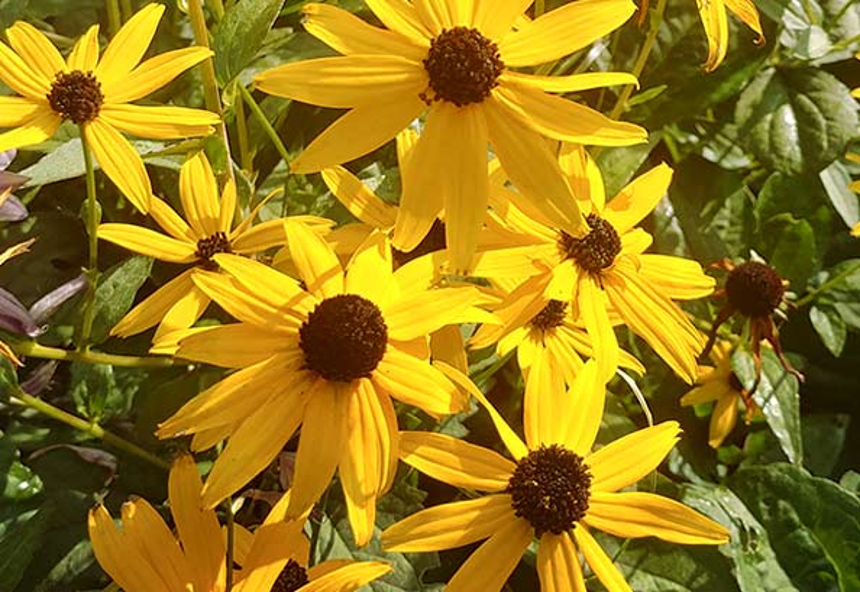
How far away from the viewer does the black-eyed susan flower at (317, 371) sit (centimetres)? 31.1 cm.
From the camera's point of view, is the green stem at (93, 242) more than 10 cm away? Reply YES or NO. YES.
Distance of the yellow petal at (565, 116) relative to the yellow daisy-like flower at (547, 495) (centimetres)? 7.7 cm.
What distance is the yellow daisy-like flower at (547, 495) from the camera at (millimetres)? 331 mm.
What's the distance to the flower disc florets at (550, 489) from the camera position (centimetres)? 33.2 cm.
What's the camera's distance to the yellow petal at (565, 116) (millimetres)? 322 mm.
